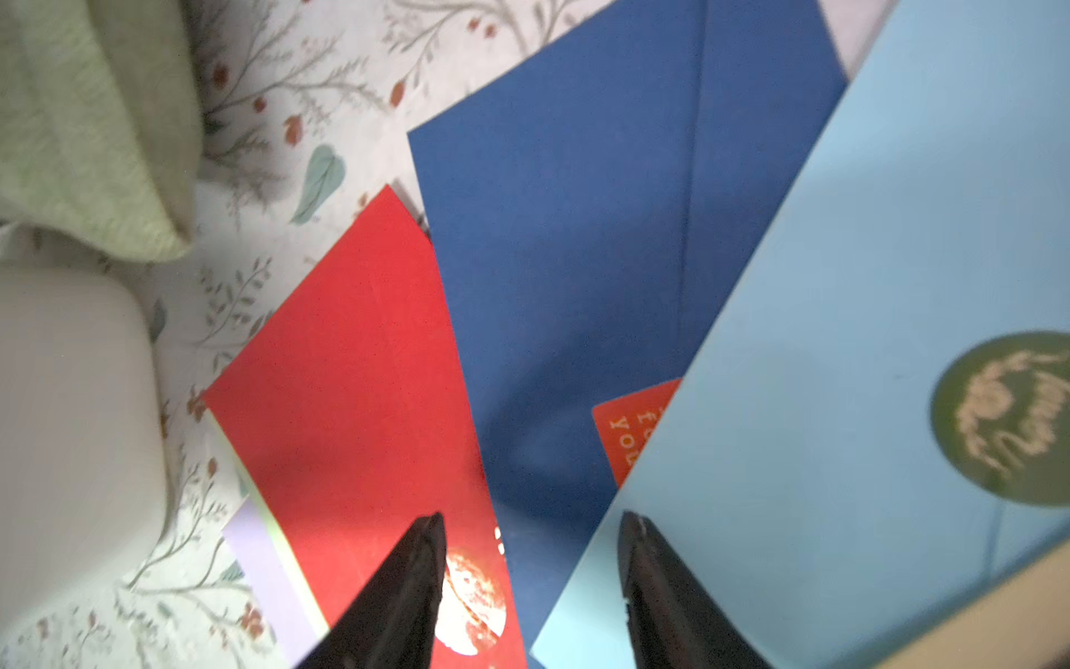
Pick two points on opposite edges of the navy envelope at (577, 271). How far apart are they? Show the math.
Actual span: about 9.4 cm
Edges: (420, 183), (702, 342)
Span in pixels = sqrt((702 - 420)^2 + (342 - 183)^2) = 324 px
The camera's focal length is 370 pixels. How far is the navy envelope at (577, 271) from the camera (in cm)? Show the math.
Distance from the camera = focal length * actual span / span in pixels = 370 * 9.4 / 324 = 10.7 cm
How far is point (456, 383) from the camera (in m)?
0.120
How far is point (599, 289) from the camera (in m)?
0.101
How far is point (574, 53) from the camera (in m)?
0.102
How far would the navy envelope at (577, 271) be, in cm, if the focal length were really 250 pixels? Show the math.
Distance from the camera = focal length * actual span / span in pixels = 250 * 9.4 / 324 = 7.3 cm
